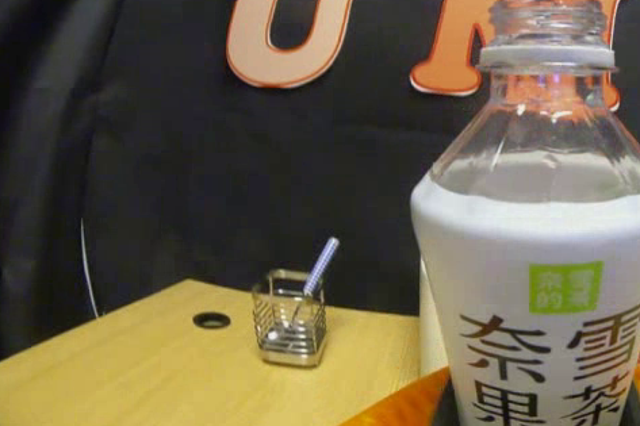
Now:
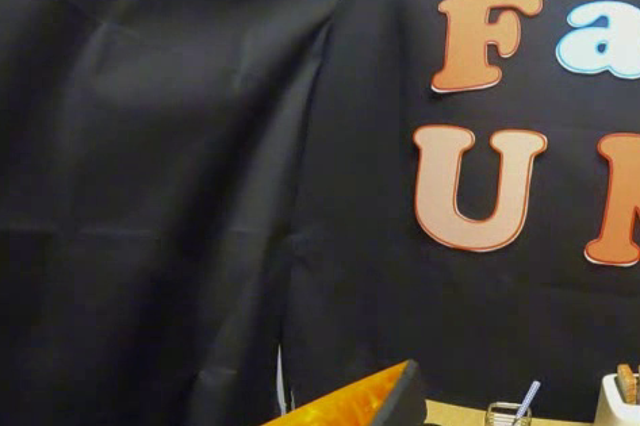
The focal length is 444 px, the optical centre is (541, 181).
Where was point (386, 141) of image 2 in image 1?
out of view
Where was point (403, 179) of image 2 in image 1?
[221, 21]
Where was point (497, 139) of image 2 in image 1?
out of view
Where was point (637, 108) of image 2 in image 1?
out of view
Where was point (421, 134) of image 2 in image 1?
out of view
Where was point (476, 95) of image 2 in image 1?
out of view
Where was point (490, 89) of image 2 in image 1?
out of view
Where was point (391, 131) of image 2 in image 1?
out of view
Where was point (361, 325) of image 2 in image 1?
[164, 196]
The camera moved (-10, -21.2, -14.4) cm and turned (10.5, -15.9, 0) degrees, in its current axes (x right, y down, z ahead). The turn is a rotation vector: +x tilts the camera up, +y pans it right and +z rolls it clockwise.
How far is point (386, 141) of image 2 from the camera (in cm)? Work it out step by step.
In image 1: out of view, so can't triangulate
Estimated depth: about 96.0 cm
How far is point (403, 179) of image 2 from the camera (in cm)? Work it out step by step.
In image 1: (221, 21)
Lens distortion: too large to triangulate
Estimated depth: about 93.9 cm
